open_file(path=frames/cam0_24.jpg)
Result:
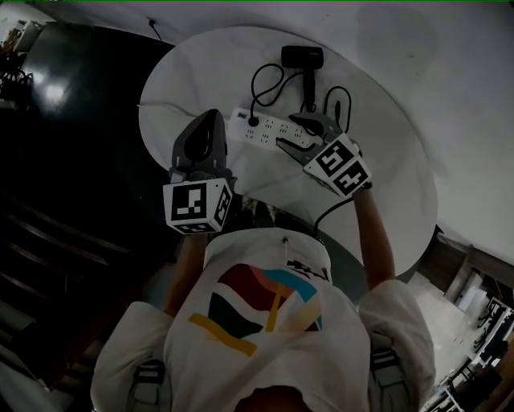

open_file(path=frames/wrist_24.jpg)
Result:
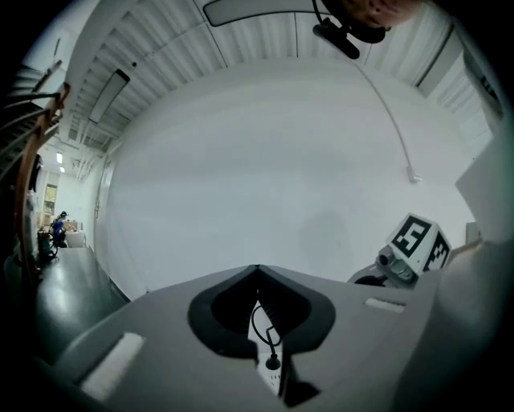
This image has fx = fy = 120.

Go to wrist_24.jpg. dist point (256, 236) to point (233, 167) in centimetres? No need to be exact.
Best guess: 37 cm.
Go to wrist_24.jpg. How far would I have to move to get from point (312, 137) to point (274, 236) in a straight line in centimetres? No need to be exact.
52 cm or so.
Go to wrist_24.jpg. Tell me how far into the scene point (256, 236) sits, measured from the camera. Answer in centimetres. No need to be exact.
54 cm, roughly.
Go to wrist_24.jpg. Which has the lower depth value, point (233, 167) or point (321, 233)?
The closer one is point (321, 233).
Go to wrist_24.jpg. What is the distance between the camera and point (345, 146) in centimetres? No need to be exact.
Around 50 cm.
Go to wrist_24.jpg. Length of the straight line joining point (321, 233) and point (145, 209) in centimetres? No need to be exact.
Roughly 121 cm in a straight line.
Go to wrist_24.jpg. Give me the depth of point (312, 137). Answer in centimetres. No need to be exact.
54 cm, roughly.
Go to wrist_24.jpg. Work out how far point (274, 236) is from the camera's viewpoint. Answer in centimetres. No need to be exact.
It's about 52 cm away.
